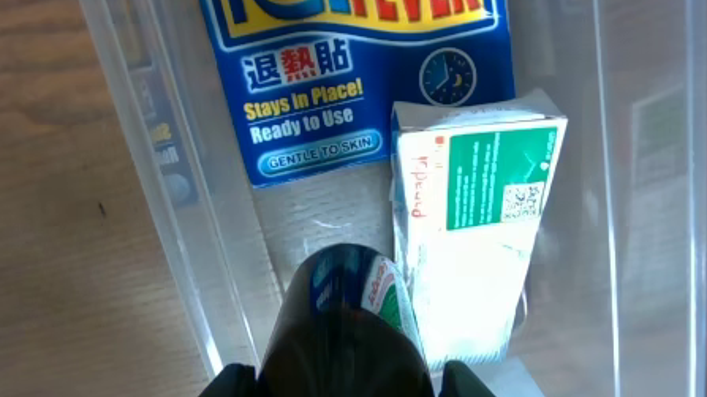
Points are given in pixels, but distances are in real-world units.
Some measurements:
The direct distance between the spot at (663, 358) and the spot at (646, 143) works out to 115 mm.
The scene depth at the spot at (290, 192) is 220 mm.
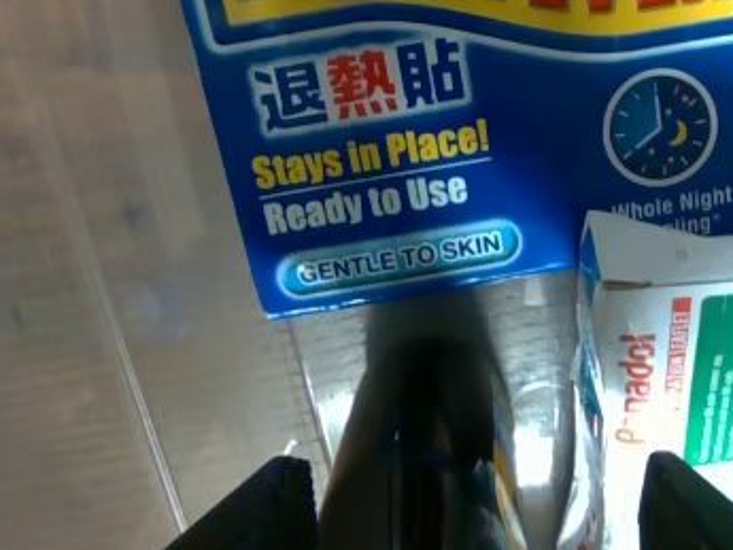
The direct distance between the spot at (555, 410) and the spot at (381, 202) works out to 77 mm.
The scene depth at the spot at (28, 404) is 184 mm.
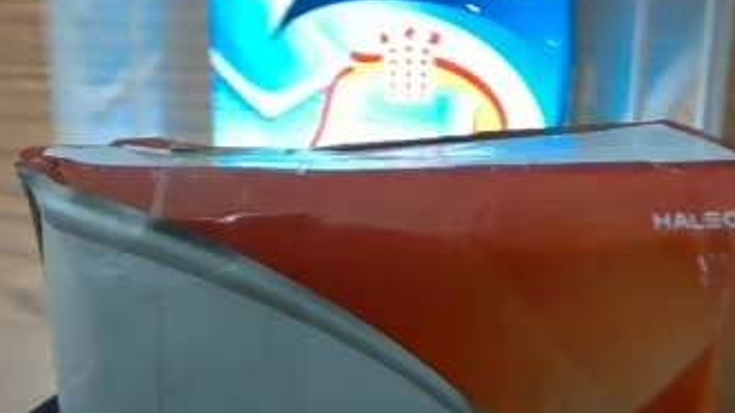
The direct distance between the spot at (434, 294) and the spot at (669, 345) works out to 21 mm.
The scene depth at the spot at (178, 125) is 247 mm.
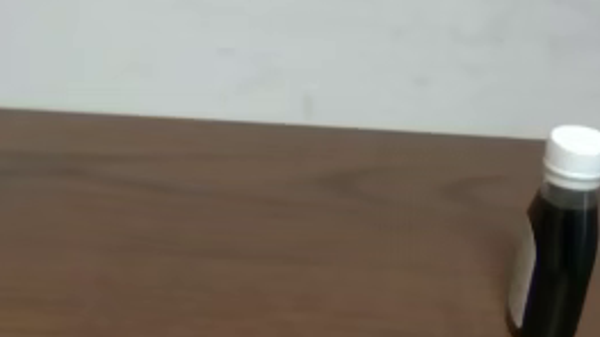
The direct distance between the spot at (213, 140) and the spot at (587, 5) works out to 308 mm.
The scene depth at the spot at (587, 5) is 559 mm.
